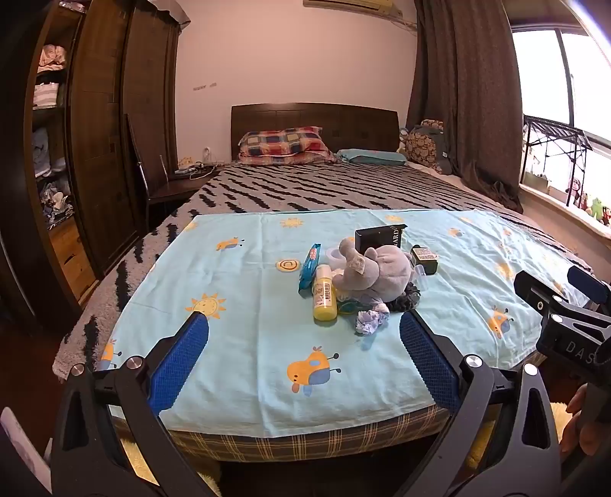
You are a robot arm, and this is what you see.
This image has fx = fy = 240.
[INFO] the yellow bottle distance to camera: 0.300 m.
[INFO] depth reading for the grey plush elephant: 0.281 m.
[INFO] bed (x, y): (x=325, y=184)
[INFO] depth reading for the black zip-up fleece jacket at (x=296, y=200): Not visible.
